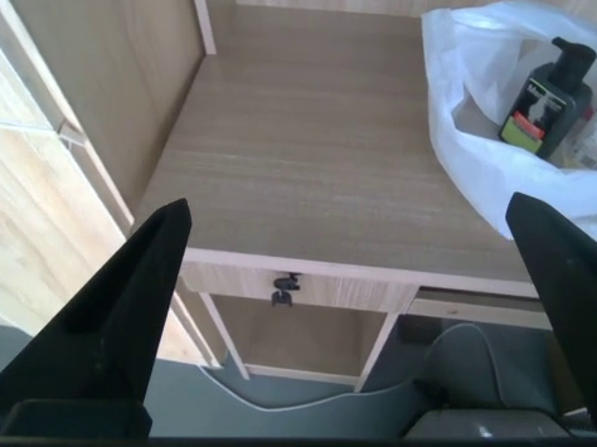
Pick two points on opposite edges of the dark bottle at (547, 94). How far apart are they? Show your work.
Physical span ≈ 6.5 cm
Edge pixels: (526, 83), (583, 113)
Apparent span = √((583 - 526)² + (113 - 83)²) = 64 px
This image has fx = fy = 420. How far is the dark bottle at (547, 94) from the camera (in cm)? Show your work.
Depth = focal length × physical span / apparent span = 420 × 6.5 / 64 = 42.7 cm
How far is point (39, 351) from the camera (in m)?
0.08
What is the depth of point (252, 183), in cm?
46.1
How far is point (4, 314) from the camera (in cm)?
87.6
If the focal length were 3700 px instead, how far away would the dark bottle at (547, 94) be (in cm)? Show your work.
Depth = focal length × physical span / apparent span = 3700 × 6.5 / 64 = 375.8 cm
